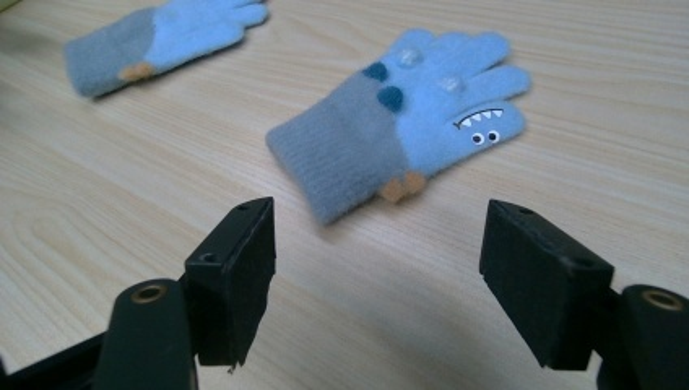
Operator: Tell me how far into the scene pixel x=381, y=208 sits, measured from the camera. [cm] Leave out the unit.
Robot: 15
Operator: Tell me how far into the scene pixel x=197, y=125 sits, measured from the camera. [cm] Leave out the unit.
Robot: 19
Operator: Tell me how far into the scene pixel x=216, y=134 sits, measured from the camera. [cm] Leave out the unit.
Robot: 19
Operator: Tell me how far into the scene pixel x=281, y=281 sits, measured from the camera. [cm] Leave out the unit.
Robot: 14
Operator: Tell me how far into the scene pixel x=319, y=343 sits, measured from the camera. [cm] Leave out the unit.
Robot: 12
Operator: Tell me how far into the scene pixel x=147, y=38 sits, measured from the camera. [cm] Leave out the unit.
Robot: 23
